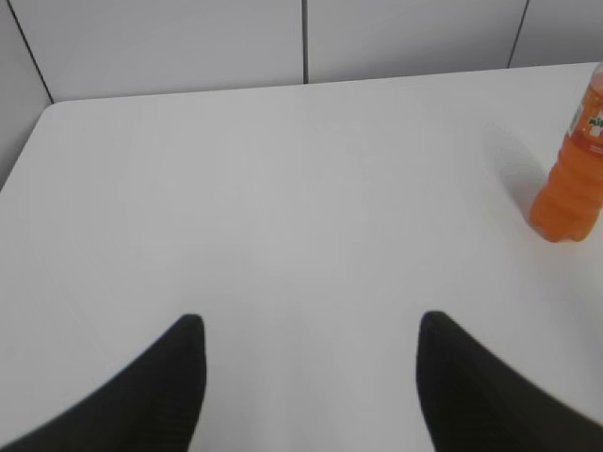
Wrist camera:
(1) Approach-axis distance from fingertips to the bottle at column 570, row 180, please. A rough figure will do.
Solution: around 31 cm
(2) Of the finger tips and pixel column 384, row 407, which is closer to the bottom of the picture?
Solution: pixel column 384, row 407
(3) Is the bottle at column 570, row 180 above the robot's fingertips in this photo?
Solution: yes
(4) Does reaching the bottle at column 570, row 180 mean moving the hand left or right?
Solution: right
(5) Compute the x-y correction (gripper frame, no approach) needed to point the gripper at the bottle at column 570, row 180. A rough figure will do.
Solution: right by 24 cm, then down by 5 cm
